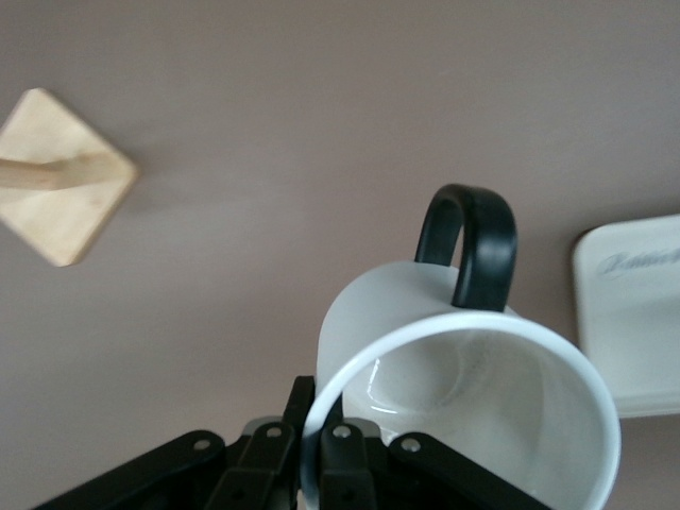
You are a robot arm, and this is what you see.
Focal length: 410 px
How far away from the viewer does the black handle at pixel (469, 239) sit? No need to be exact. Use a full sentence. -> By my estimate, the black handle at pixel (469, 239) is 117 millimetres from the camera.
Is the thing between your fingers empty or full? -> Empty
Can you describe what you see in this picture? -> My black gripper is at the rim of a white mug with a black handle, with a white tray-like dish to the right and a square wooden base with a wooden post to the left, all on a plain greyish-brown surface.
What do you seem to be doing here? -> Picking up or moving a mug
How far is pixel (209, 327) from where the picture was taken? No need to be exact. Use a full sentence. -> In this image, the depth of pixel (209, 327) is roughly 513 millimetres.
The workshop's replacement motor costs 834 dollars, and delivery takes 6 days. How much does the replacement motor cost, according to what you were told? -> The replacement motor costs 834 dollars.
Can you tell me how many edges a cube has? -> A cube has 12 edges.
